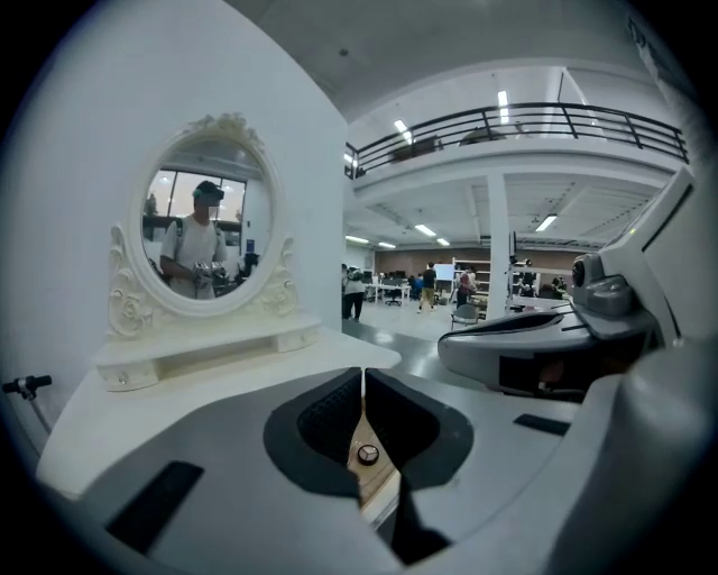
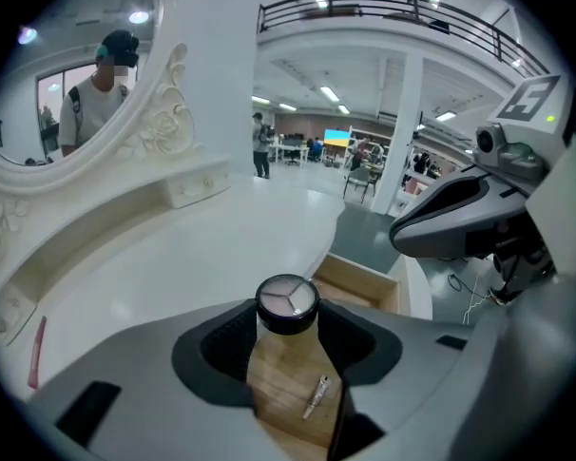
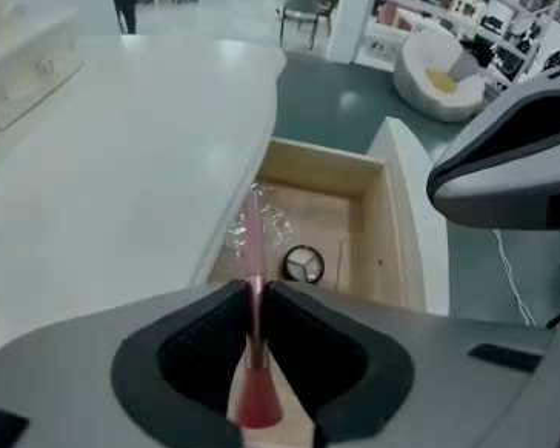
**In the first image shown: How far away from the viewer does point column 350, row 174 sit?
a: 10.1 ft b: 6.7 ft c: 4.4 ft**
a: 10.1 ft

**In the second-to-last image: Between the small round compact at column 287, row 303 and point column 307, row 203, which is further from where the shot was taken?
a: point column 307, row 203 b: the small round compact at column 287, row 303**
a: point column 307, row 203

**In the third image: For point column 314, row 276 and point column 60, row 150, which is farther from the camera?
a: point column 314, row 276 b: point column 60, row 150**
a: point column 314, row 276

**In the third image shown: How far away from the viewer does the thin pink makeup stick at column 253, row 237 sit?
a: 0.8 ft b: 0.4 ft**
b: 0.4 ft

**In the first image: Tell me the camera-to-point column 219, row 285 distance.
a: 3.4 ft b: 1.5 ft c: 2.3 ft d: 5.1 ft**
b: 1.5 ft

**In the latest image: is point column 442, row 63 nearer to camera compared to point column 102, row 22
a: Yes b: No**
b: No

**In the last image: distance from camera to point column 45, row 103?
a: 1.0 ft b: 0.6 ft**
b: 0.6 ft

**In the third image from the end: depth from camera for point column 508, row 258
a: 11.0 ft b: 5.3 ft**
b: 5.3 ft

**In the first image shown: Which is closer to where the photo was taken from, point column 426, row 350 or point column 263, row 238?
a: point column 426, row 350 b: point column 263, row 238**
b: point column 263, row 238

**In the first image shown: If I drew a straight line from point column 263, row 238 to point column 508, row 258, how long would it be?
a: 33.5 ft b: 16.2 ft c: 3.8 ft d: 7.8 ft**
d: 7.8 ft

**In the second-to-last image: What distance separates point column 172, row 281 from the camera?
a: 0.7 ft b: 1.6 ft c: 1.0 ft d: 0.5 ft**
d: 0.5 ft

